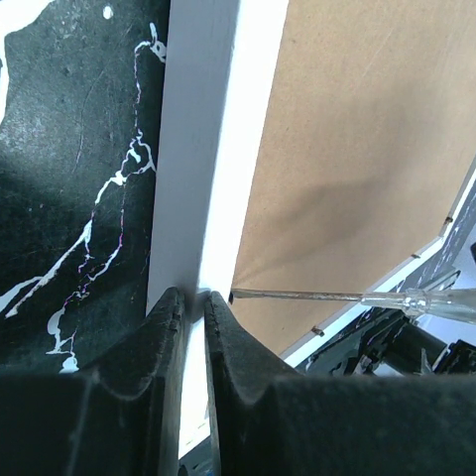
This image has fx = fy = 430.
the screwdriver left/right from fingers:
right by 0.10 m
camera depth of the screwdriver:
0.15 m
